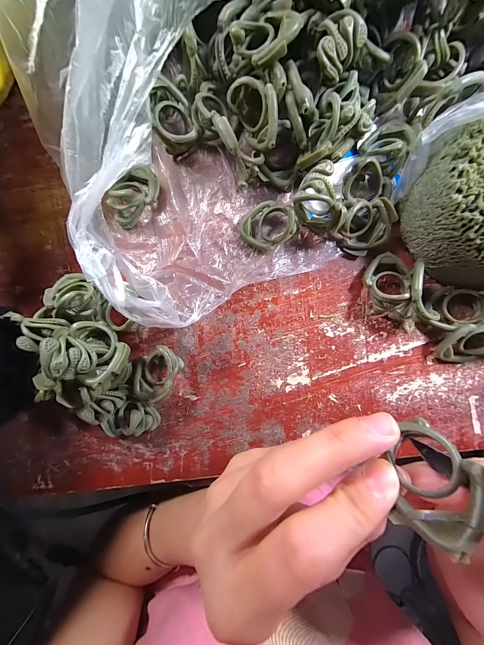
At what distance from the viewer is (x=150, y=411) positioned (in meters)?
0.16

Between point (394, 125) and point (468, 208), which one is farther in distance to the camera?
point (394, 125)

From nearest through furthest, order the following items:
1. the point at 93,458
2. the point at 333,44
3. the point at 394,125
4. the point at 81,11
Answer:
1. the point at 81,11
2. the point at 333,44
3. the point at 394,125
4. the point at 93,458

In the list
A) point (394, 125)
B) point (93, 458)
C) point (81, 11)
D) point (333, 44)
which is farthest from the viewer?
point (93, 458)

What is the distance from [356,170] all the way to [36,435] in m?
0.28

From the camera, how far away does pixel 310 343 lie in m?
0.17

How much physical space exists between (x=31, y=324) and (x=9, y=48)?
128 mm

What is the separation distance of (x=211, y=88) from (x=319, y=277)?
137 mm

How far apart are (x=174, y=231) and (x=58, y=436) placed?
0.17 metres

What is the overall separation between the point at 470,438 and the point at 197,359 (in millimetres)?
207

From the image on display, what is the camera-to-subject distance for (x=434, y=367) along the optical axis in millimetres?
170

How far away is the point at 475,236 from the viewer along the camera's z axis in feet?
0.41

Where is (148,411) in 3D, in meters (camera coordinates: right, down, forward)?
(-0.064, 0.062, 0.163)

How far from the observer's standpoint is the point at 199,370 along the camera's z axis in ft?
0.56

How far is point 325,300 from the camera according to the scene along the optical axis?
16.8 centimetres

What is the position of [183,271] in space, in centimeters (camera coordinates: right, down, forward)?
(-3.9, -3.5, 15.8)

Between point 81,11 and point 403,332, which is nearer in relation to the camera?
point 81,11

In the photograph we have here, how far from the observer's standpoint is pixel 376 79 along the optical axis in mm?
151

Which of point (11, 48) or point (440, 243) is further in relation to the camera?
point (440, 243)

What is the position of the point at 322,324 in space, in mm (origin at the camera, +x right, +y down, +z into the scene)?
(58, 2, 168)

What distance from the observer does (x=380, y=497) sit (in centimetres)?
8.1

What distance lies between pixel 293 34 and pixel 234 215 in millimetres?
91

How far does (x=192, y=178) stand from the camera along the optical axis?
162mm
